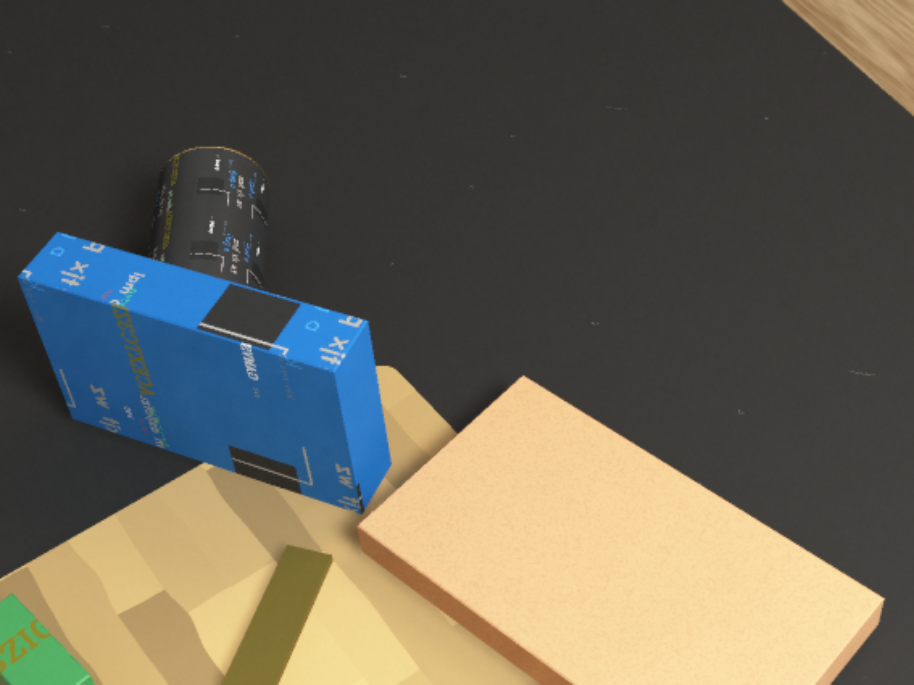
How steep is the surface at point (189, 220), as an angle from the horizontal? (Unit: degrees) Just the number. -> 6
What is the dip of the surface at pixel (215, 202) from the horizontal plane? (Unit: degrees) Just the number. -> 17
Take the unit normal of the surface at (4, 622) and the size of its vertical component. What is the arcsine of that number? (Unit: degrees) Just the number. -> 90
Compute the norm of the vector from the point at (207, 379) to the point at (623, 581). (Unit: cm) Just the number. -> 22.2
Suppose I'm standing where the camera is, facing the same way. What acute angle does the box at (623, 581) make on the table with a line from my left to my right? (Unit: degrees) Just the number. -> 42
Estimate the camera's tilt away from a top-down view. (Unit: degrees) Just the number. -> 43
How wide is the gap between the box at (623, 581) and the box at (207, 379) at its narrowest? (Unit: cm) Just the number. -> 1.6
